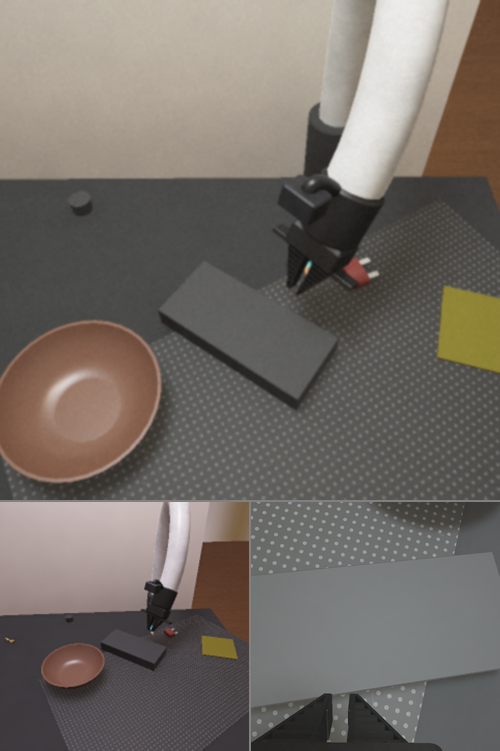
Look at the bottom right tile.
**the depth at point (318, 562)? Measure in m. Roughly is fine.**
0.21 m

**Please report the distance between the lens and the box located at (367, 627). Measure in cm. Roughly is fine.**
17 cm

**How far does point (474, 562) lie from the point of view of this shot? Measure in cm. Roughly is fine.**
19 cm

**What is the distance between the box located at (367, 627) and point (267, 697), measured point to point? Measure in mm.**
74 mm

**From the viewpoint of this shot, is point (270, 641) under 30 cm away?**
yep

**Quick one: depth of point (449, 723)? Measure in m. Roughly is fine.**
0.19 m

